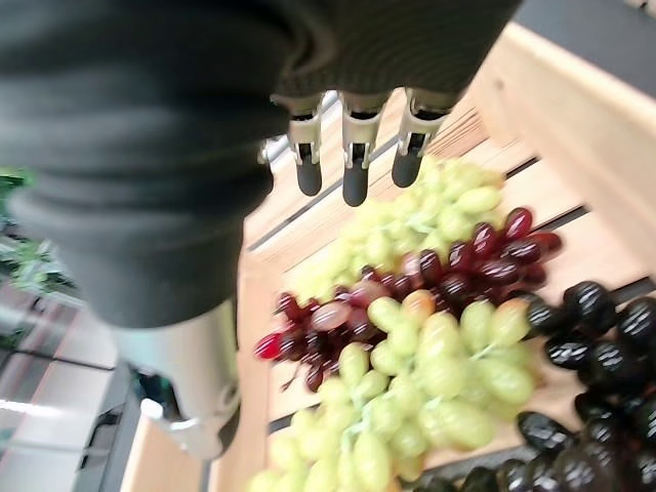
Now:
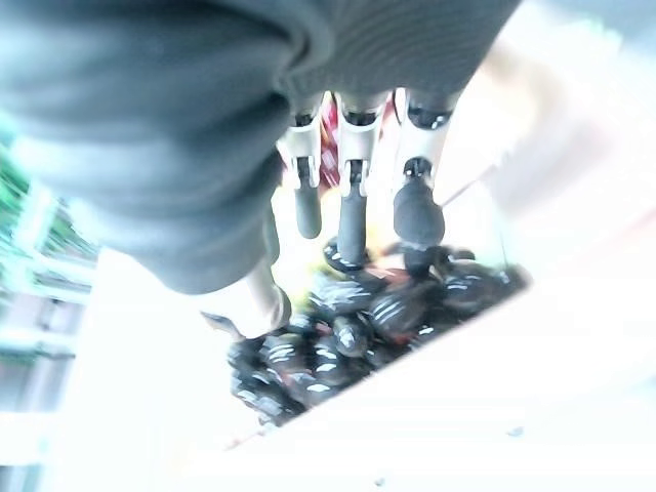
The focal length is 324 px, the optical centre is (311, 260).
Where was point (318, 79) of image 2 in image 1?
on the gripper
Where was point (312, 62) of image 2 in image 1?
on the gripper
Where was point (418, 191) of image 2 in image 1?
moved
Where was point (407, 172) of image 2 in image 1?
moved
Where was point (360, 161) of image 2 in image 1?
moved
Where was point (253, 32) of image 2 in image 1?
on the gripper
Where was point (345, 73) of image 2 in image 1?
on the gripper
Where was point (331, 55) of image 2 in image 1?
on the gripper
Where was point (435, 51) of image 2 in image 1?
on the gripper
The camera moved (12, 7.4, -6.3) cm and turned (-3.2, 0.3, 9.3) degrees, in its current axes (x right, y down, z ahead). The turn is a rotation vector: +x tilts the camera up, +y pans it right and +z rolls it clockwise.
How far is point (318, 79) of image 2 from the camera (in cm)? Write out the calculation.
In image 1: it moves with the camera, so can't triangulate
Depth ~ 7.1 cm
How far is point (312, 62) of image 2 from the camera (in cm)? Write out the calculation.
In image 1: it moves with the camera, so can't triangulate
Depth ~ 6.2 cm
